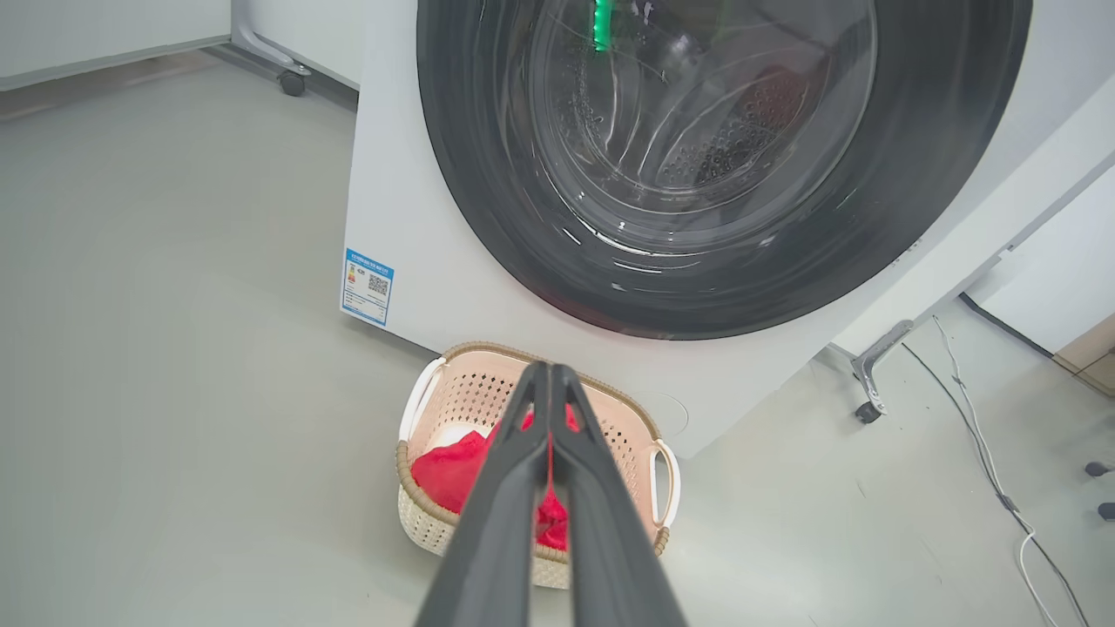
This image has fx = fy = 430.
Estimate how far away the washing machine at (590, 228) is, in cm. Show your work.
Real size ≈ 59.0 cm
Edge pixels: (346, 228), (928, 228)
Apparent size = 928 - 346 = 582 px
Depth = focal length * real size / apparent size = 430 * 59.0 / 582 = 43.6 cm
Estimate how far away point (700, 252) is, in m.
0.45
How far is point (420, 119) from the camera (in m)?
0.42
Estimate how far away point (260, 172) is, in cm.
76.3
